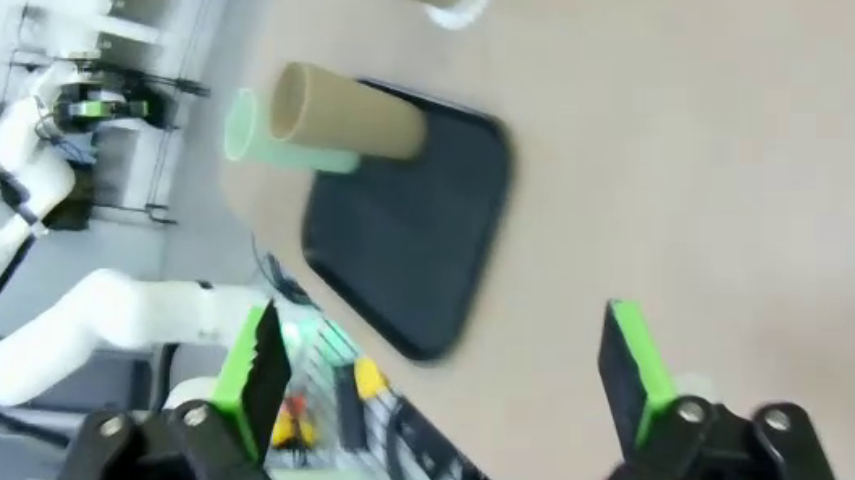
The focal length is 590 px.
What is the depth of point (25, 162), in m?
0.868
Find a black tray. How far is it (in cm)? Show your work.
Pixel: (398, 231)
Edge pixels: (368, 321), (438, 102)
Apparent size = √((438 - 368)² + (321 - 102)²) = 230 px
Real size ≈ 26.3 cm
Depth = focal length · real size / apparent size = 590 · 26.3 / 230 = 67.5 cm
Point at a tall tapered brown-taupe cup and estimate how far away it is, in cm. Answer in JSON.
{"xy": [322, 107], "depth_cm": 55.4}
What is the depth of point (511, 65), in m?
0.568
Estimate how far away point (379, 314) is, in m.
0.657
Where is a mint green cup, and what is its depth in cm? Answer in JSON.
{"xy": [246, 138], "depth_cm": 68.7}
